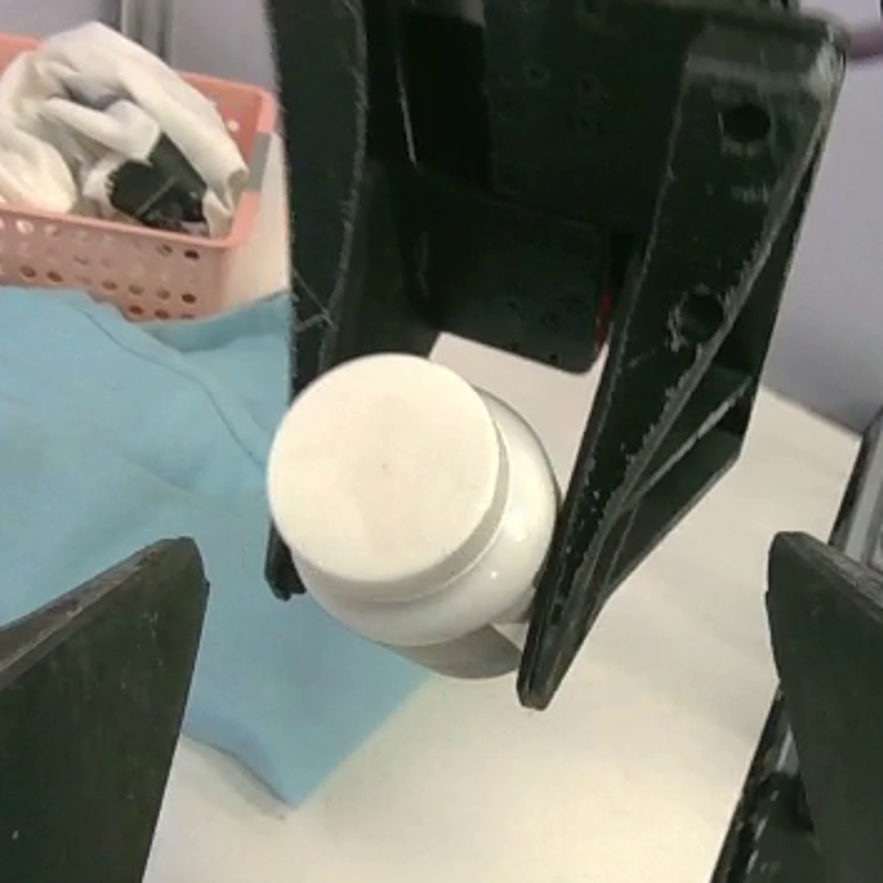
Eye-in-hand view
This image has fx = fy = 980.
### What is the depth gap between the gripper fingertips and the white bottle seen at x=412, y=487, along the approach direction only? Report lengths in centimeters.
1.0 cm

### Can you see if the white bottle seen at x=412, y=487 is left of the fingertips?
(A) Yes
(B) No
(A)

